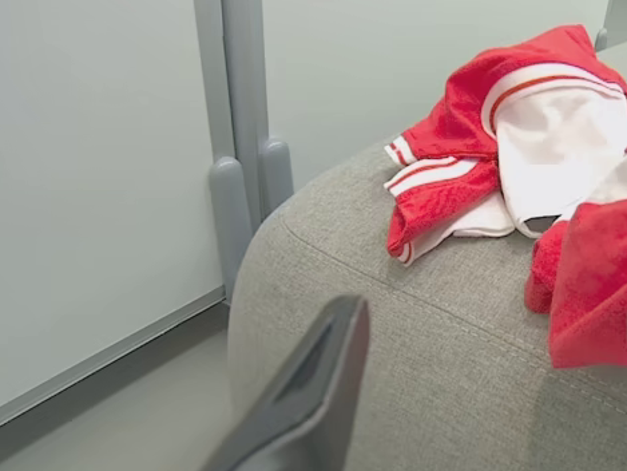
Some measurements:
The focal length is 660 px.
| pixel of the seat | x=491, y=466 |
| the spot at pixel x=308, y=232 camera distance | 18 in |
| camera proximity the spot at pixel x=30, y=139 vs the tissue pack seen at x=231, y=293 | not visible |
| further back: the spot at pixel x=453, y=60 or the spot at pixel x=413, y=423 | the spot at pixel x=453, y=60 |
